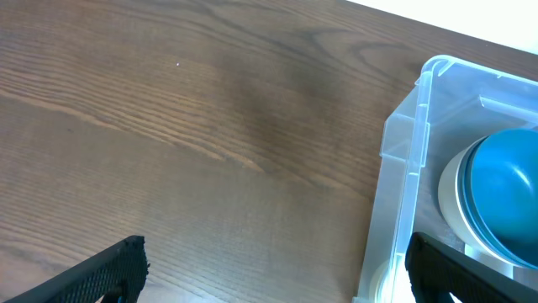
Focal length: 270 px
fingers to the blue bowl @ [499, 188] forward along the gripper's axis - 25 centimetres.
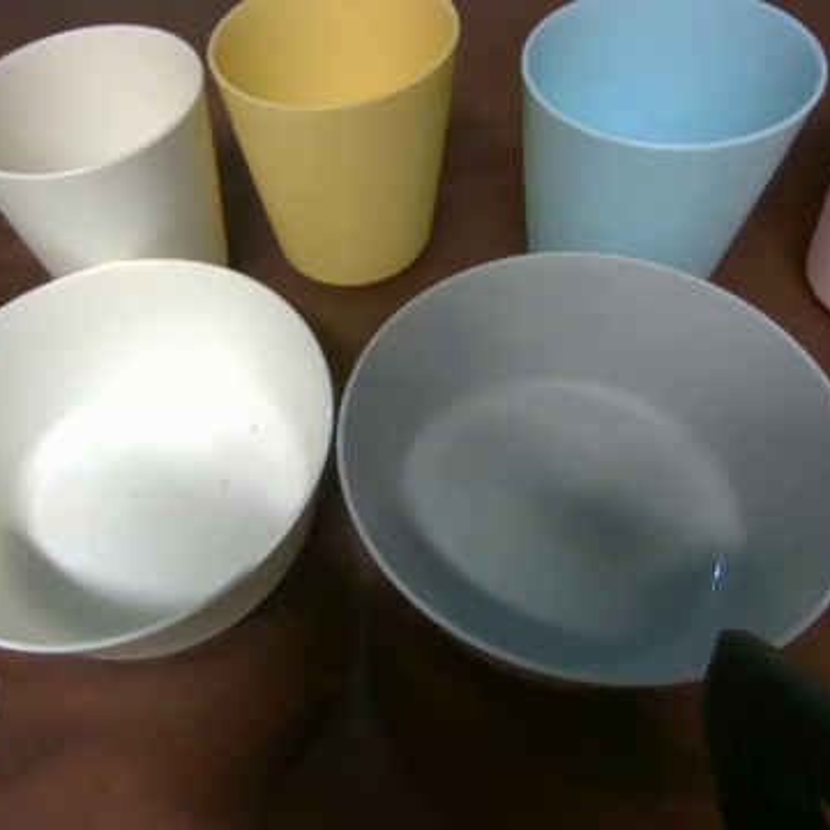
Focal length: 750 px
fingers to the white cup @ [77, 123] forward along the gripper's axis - 20 centimetres.
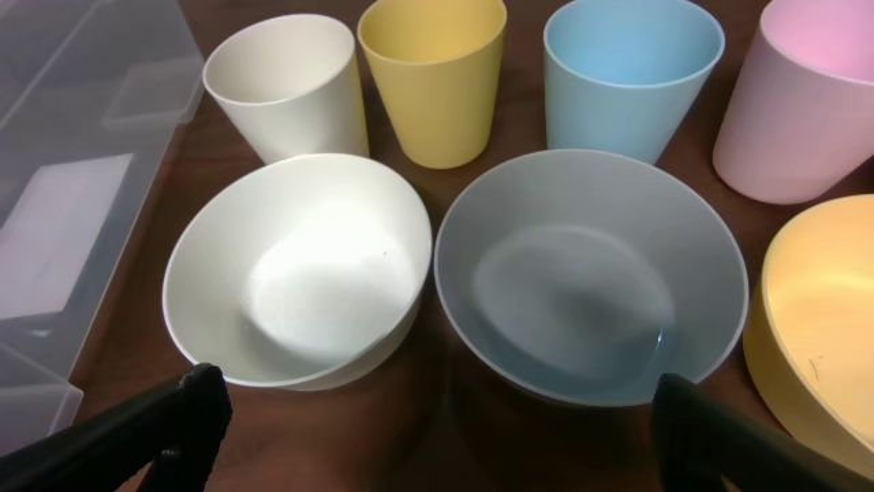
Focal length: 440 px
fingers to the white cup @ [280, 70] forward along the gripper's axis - 20 centimetres.
